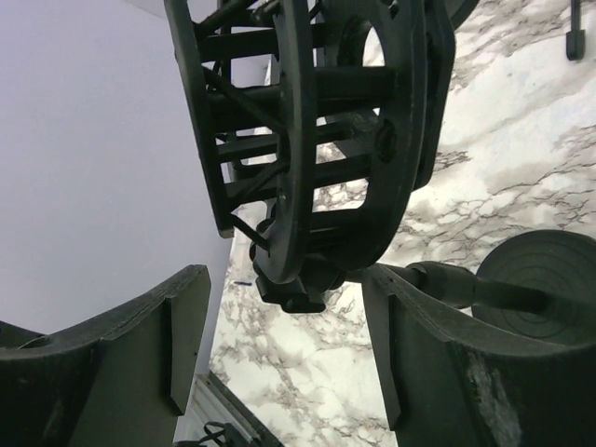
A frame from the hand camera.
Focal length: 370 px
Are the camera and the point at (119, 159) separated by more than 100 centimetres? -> no
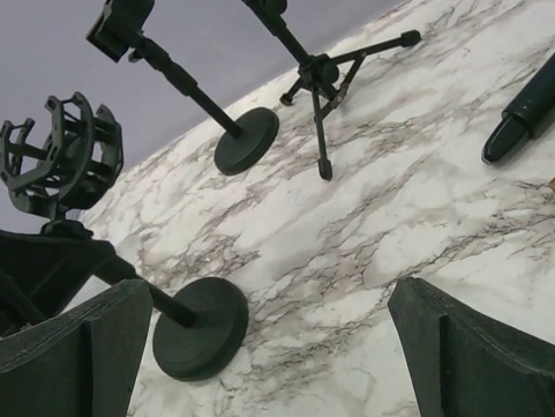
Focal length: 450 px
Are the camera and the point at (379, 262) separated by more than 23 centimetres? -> yes
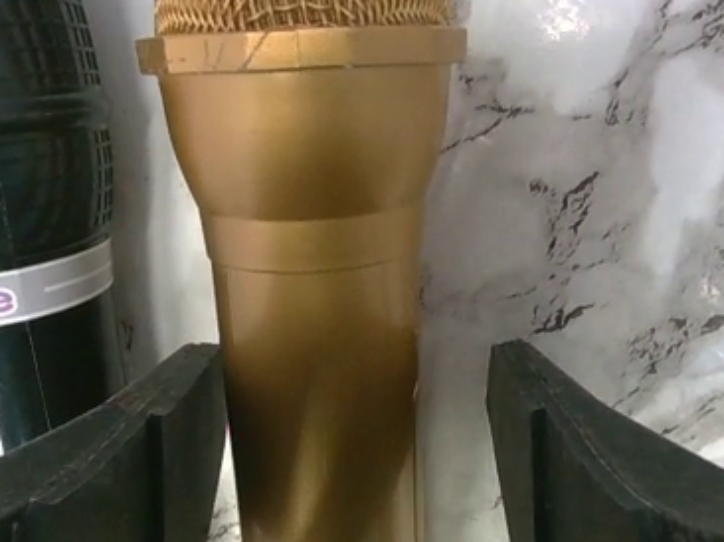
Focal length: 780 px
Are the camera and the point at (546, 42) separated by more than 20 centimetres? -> no
